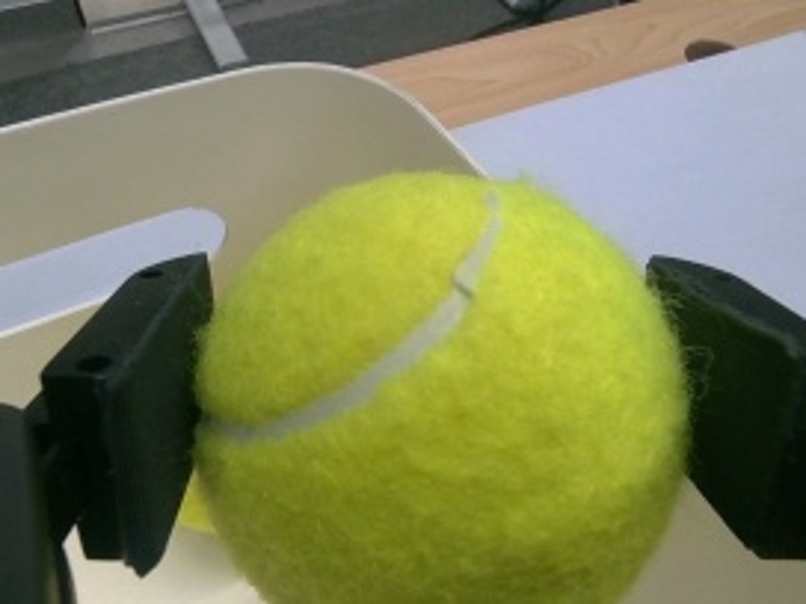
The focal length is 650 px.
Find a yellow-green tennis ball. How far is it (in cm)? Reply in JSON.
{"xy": [440, 430], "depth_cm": 7.4}
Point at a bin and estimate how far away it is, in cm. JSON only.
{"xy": [128, 134], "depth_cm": 15.8}
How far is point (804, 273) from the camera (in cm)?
33.6
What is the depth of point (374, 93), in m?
0.16
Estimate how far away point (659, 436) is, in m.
0.08
